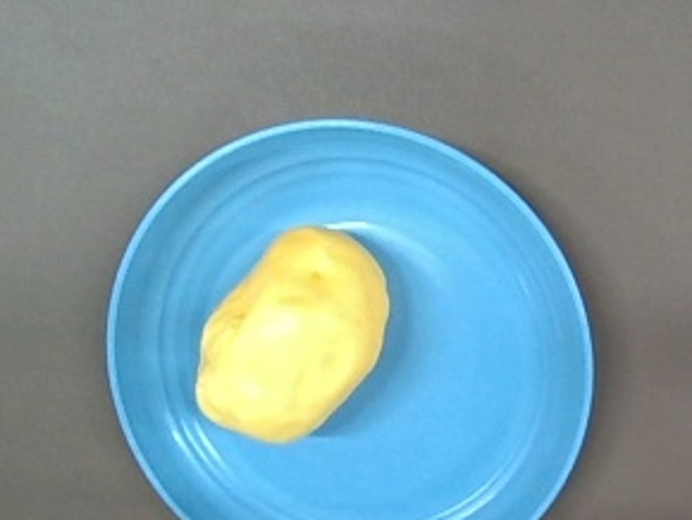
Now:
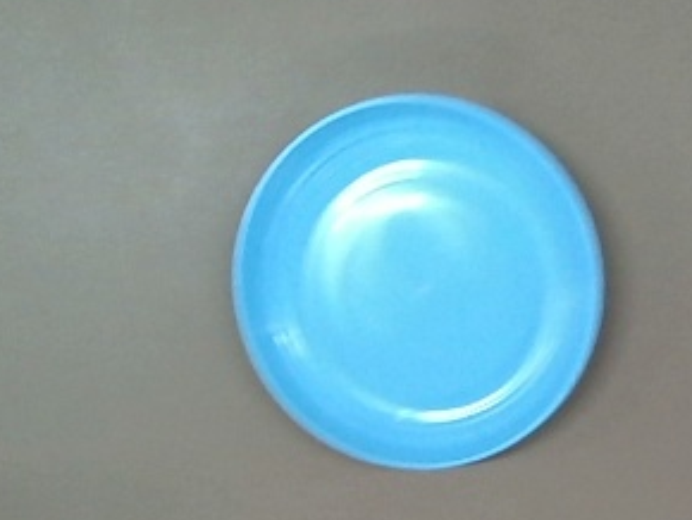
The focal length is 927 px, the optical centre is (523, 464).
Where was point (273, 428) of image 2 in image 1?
[154, 500]
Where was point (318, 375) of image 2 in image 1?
[217, 449]
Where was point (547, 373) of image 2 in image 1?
[508, 484]
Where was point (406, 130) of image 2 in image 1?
[362, 156]
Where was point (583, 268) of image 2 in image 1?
[570, 365]
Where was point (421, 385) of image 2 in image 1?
[348, 475]
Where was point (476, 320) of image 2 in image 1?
[426, 407]
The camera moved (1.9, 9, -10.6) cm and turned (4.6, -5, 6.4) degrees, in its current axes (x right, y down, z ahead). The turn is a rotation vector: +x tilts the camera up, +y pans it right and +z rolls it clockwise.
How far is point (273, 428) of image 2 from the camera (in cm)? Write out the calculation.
In image 1: (154, 500)
Lens distortion: small
Without the rotation = (154, 500) rotated by (-4.6, 5, -6.4) degrees = (252, 608)
Disparity in y = 608 − 428 = 180 px
Pixels from centre = 608 − 464 = 144 px
Depth = (focal length × move down − pixels from centre × move ahead) ÷ disparity = (927 × 9 − 144 × (-10.6)) ÷ 180 = (8343 − (-1526.4)) ÷ 180 = 9869.4 ÷ 180 = 54.8 cm
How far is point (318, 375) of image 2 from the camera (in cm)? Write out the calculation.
In image 1: (217, 449)
Lens distortion: small
Without the rotation = (217, 449) rotated by (-4.6, 5, -6.4) degrees = (308, 552)
Disparity in y = 552 − 375 = 177 px
Pixels from centre = 552 − 464 = 88 px
Depth = (focal length × move down − pixels from centre × move ahead) ÷ disparity = (927 × 9 − 88 × (-10.6)) ÷ 177 = (8343 − (-932.8)) ÷ 177 = 9275.8 ÷ 177 = 52.4 cm
